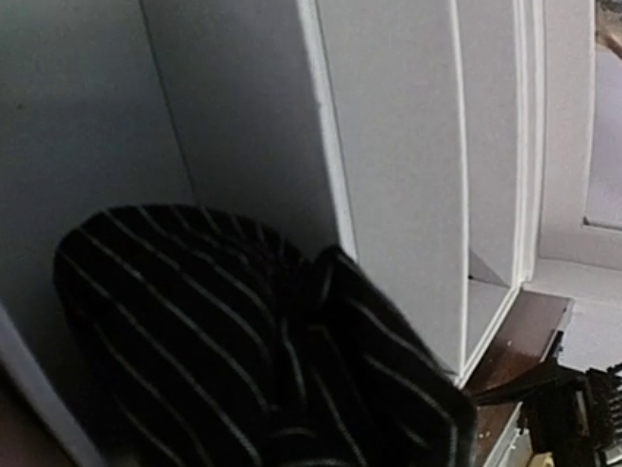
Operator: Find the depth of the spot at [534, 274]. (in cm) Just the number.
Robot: 22.3
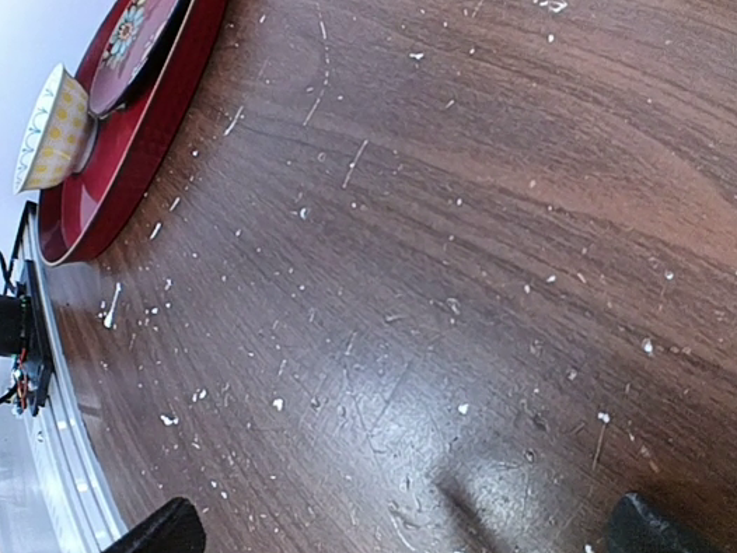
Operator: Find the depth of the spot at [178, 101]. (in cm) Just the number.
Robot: 24.9
